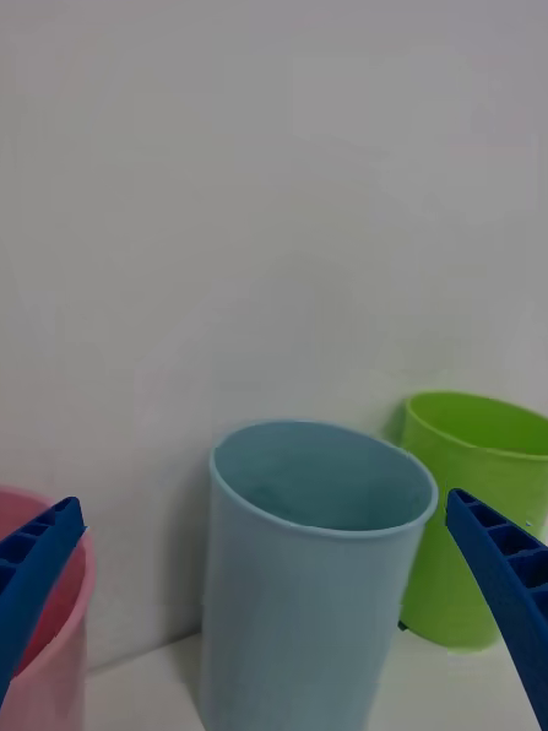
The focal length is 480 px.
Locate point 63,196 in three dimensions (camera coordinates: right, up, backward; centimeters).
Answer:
(-13.0, 10.4, -29.6)

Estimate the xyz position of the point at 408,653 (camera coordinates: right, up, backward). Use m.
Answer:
(0.131, -0.280, -0.463)

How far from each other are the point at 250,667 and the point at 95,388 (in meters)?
0.222

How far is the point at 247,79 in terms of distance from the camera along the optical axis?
1.119 ft

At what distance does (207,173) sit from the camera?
341mm

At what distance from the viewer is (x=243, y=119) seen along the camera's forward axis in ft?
1.134

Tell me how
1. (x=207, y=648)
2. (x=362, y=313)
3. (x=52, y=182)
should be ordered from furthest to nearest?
(x=362, y=313)
(x=207, y=648)
(x=52, y=182)

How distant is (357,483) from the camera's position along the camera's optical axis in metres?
0.420

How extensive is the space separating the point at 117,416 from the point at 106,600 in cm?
16.6

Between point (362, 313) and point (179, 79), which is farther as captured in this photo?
point (362, 313)

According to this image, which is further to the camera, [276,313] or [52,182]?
[276,313]

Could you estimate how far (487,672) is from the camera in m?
0.450

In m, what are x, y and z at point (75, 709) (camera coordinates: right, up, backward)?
(-0.093, -0.160, -0.219)

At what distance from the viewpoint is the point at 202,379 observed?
1.255 ft

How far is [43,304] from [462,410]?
17.77 inches

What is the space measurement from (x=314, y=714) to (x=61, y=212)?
1.233ft

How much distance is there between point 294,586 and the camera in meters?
0.293

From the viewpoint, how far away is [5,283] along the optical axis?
28.9 centimetres

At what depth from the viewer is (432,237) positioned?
0.478 meters

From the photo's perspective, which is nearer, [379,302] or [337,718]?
[337,718]

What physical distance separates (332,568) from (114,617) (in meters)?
0.229

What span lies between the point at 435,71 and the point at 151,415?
0.388m

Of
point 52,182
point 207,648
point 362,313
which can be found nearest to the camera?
point 52,182
